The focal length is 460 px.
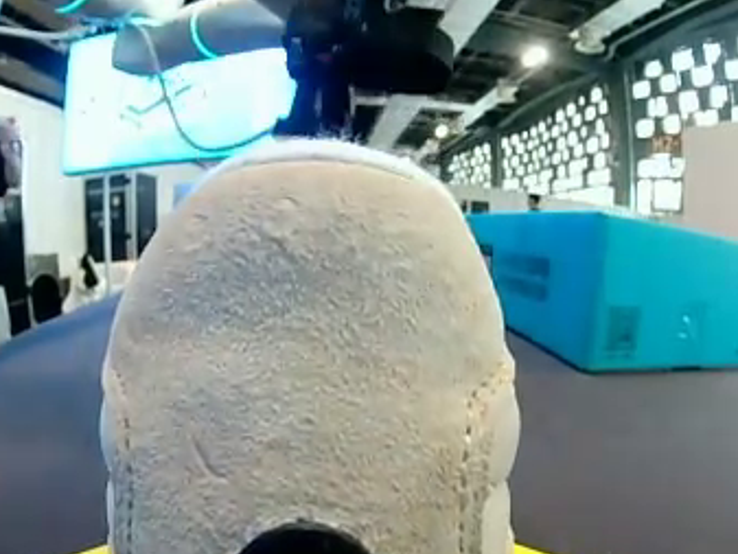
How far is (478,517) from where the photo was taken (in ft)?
0.21

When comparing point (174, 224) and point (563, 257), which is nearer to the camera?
point (174, 224)

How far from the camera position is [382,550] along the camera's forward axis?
5.8 cm

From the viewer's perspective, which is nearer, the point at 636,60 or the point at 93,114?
the point at 93,114

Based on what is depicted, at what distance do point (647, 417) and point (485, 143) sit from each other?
23.149ft

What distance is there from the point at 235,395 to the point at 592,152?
677.8 cm

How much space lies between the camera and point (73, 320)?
22.65 inches

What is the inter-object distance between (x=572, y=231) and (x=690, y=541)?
0.31 meters

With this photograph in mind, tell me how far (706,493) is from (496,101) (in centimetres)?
723.0

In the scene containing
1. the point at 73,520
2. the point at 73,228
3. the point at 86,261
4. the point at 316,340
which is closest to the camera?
the point at 316,340

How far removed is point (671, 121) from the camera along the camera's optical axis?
4567 mm

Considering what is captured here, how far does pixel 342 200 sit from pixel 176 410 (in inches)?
1.67

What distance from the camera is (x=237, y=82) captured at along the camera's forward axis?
1703 mm

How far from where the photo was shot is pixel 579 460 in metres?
0.22

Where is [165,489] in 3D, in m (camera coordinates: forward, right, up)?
(0.060, -0.031, -0.032)

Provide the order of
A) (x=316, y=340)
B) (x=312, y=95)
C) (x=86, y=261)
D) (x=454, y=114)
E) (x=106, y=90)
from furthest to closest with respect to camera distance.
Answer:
(x=454, y=114) > (x=86, y=261) > (x=106, y=90) > (x=312, y=95) > (x=316, y=340)

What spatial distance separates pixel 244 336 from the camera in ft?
0.22

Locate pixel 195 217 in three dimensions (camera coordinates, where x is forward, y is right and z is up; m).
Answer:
(0.073, -0.028, 0.011)

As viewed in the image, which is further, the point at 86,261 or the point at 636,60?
the point at 636,60

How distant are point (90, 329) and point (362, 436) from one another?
1.869 feet

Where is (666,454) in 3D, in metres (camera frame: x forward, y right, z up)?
(0.220, 0.182, -0.093)

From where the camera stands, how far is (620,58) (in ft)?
16.64

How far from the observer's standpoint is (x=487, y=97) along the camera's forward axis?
6585 mm
